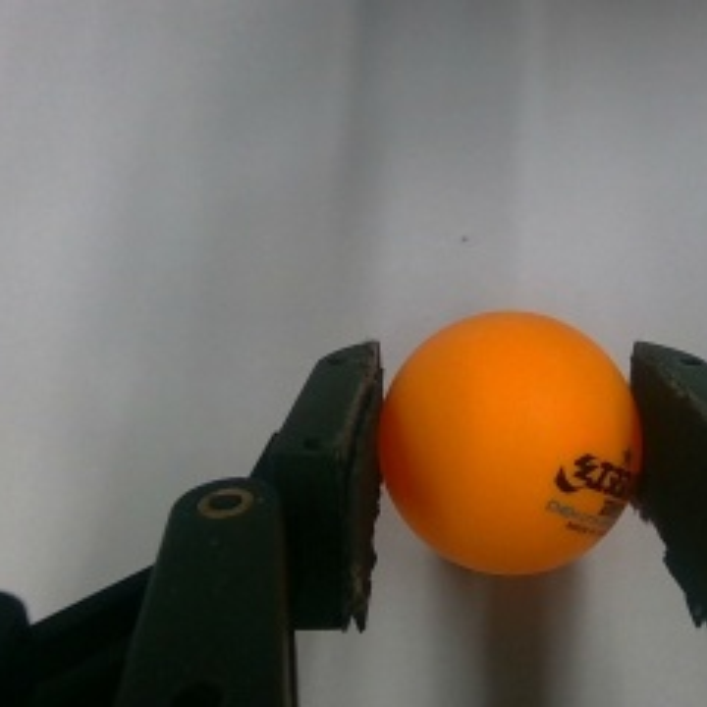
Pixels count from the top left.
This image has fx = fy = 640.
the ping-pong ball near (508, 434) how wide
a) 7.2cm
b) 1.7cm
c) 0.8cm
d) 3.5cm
d
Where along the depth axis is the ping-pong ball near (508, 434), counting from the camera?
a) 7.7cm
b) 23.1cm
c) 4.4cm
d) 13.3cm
a
